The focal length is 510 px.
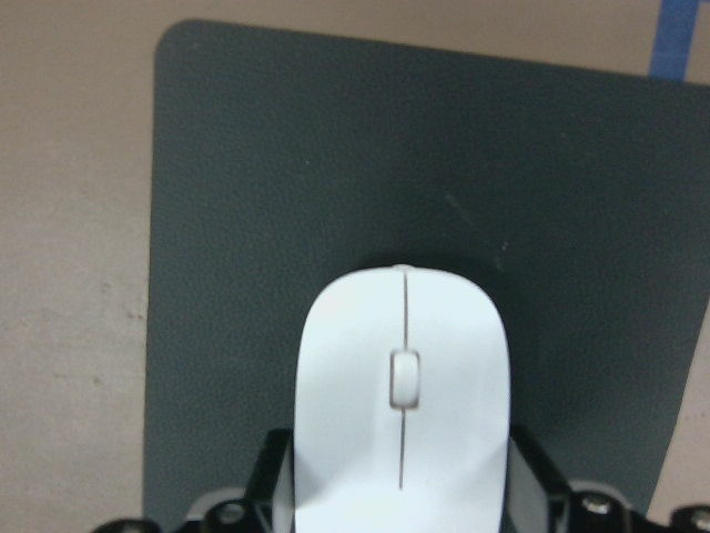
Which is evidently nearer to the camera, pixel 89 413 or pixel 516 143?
pixel 516 143

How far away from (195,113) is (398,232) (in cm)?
6.5

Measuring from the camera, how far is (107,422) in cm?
16.3

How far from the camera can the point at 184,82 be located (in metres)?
0.139

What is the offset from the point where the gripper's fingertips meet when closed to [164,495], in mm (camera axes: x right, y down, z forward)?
(-76, 17, 9)

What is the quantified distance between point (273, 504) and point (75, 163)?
0.107 metres

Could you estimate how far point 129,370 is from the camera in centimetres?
15.9

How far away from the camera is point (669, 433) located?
16.1 cm

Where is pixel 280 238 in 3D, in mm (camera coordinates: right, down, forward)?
(-24, -7, 149)

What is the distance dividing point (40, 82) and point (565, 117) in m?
0.144

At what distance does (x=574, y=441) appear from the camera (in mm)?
162

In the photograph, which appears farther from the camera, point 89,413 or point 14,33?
point 89,413

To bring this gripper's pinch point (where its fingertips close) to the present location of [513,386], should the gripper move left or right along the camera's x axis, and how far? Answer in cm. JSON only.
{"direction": "right", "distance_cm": 3.6}

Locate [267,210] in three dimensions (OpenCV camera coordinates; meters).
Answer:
(-0.027, -0.015, 0.147)

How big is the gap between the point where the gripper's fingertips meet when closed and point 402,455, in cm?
2.4

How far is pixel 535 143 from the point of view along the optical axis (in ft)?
0.464

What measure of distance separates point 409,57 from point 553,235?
0.210ft

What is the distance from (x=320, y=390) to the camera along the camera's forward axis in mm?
137

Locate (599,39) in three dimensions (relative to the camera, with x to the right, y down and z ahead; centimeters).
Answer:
(6.3, -5.9, 13.6)

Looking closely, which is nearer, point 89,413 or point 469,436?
point 469,436

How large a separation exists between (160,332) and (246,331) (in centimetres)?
2.6

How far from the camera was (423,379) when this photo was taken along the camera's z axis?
0.135 meters

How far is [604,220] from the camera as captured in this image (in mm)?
146

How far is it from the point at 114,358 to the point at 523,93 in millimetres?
143
